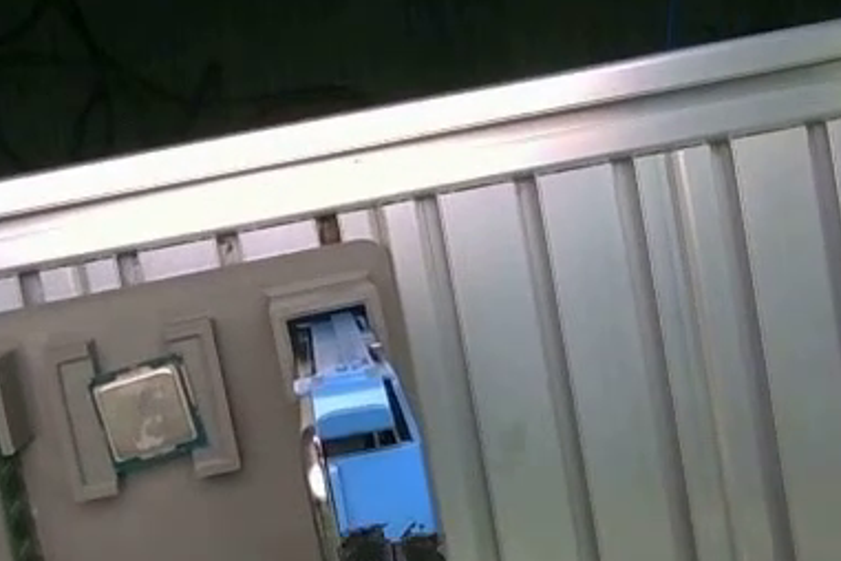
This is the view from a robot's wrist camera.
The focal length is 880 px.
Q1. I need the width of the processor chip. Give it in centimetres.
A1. 3.4

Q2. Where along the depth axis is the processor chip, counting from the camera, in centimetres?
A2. 32.6

